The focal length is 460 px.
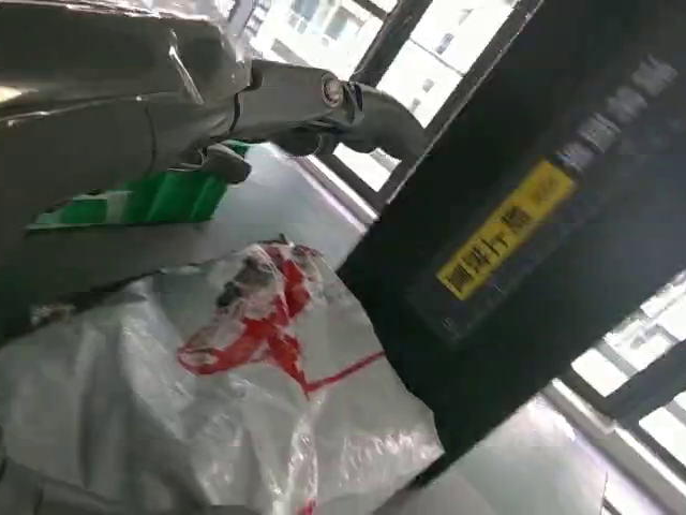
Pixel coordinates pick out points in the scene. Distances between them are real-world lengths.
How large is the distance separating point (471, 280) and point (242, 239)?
0.259m

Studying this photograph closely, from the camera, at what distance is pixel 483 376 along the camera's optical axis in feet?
0.972

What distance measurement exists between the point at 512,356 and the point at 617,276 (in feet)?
0.243

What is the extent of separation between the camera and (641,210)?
24.7 cm

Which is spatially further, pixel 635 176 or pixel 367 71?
pixel 367 71

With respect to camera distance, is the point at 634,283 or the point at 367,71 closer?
the point at 634,283

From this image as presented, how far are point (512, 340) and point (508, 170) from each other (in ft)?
0.337

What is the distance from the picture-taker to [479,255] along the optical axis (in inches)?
11.45

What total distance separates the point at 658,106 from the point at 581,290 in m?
0.100

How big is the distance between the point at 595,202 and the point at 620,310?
0.197 feet

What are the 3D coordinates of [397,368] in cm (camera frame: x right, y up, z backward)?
(3.8, -7.9, -32.9)

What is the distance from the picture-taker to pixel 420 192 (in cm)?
30.8

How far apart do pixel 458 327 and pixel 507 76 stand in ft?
0.509

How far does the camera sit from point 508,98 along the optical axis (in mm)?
274

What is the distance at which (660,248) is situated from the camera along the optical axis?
24.5 centimetres

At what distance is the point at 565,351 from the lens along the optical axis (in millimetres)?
272

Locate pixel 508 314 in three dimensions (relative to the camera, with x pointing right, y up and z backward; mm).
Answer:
(100, -35, -286)

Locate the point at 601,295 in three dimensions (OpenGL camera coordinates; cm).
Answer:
(14.1, -2.1, -26.0)

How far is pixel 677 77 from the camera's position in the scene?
233mm

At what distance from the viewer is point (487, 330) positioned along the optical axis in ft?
0.962

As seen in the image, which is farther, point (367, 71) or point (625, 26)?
point (367, 71)
